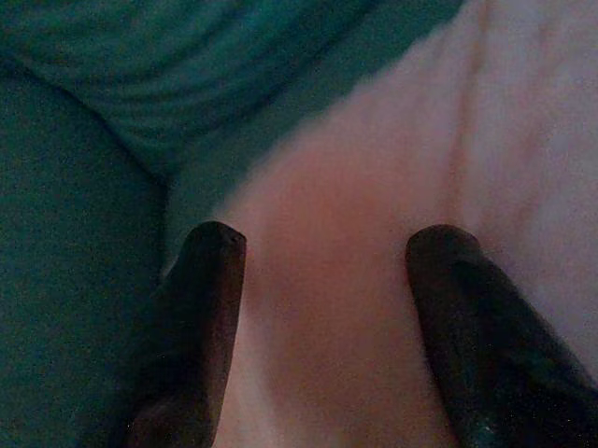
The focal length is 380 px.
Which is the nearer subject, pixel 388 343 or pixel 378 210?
pixel 388 343

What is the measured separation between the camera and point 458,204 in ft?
0.338

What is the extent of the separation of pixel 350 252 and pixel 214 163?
26.9 cm

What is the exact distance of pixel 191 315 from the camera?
63 millimetres

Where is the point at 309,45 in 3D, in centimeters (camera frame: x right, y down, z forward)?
(0.6, -15.2, 31.7)

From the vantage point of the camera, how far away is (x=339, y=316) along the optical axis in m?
0.097

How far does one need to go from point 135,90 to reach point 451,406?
339 mm

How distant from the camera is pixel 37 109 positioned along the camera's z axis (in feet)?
1.095

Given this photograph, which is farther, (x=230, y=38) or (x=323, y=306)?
(x=230, y=38)

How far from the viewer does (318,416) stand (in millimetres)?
87

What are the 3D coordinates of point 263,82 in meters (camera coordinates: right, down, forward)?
(-0.034, -0.124, 0.326)

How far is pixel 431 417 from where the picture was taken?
7.3cm

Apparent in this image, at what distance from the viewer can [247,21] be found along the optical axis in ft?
0.974

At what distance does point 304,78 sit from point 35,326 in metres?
0.266

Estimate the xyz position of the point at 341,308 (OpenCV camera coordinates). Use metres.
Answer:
(0.010, 0.021, 0.098)

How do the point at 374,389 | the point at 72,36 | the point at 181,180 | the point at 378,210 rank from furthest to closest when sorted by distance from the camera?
the point at 181,180 > the point at 72,36 > the point at 378,210 > the point at 374,389

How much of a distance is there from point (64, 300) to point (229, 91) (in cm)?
20.5

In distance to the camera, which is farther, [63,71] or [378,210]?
[63,71]

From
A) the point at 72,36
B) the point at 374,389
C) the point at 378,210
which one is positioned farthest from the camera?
the point at 72,36

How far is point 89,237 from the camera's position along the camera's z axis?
0.930 feet

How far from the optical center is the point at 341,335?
94 mm

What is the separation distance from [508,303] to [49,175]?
0.338 m

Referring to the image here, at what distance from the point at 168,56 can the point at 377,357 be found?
11.89 inches
